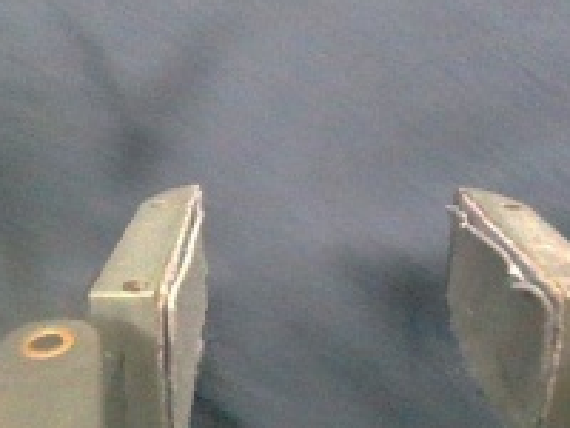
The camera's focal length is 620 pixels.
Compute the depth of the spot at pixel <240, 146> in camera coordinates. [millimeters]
167 millimeters.

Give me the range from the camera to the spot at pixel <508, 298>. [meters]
0.084 meters.

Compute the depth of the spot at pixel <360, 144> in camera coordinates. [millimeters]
165 millimeters.

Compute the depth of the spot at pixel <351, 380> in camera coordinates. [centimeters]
14.4 centimeters.

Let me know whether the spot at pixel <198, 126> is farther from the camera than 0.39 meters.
No.

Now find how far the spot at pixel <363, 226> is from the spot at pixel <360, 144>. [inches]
0.9 inches.

